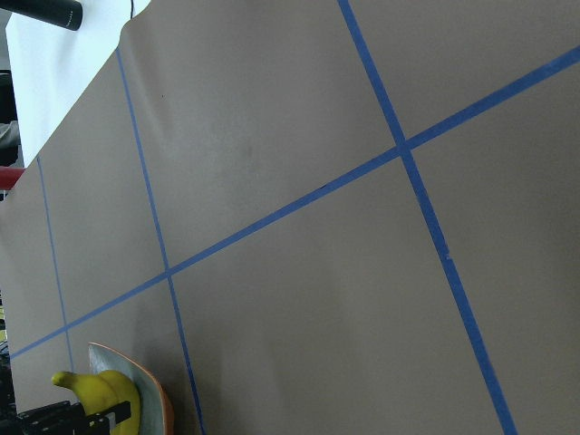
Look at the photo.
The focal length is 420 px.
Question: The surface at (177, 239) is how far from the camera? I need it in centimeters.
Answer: About 61 centimeters from the camera.

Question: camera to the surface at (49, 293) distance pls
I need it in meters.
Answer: It's roughly 0.93 meters from the lens.

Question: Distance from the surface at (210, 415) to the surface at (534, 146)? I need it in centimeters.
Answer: Around 50 centimeters.

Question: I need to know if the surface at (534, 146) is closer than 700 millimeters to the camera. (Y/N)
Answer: Y

